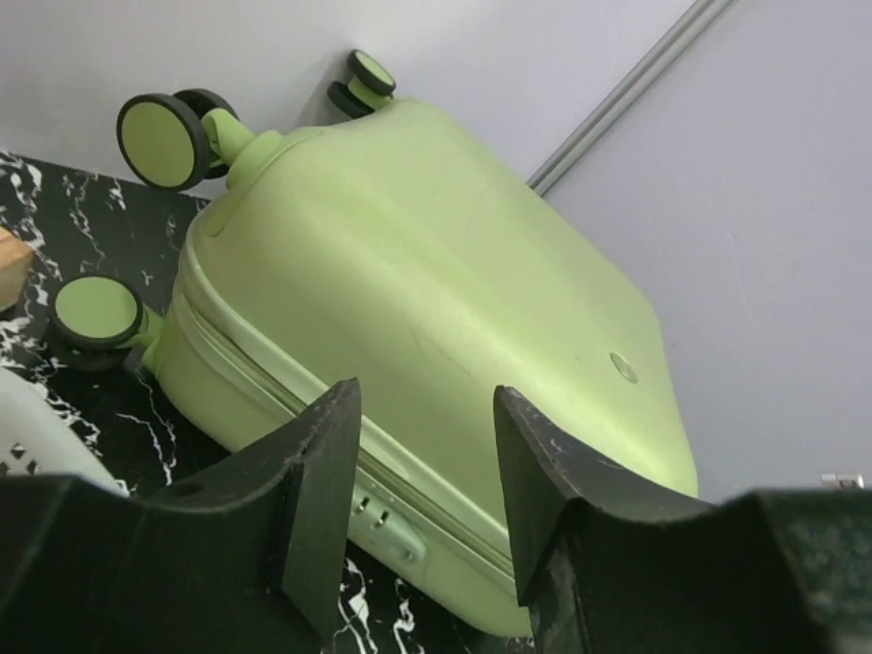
**Question:** If someone wants to set a spoon beside the small lock block at 17,258 on the side opposite the gripper, which side, left or right, in the camera's view should they use?
A) left
B) right
**Answer:** A

**Question:** To make the small lock block at 17,258's bounding box enclose the luggage at 371,248 as well, do you extend it on the right or left side?
A) left
B) right
**Answer:** B

**Question:** Putting the wheel at 158,130 and the luggage at 371,248 in a lunchbox without changing their sideways order in the image, on which side does the luggage at 371,248 end up: left or right?
A) right
B) left
**Answer:** A

**Question:** Scanning upward from the bottom edge of the image, which of the wheel at 158,130 or the small lock block at 17,258 do you hit first?
A) the small lock block
B) the wheel
**Answer:** A

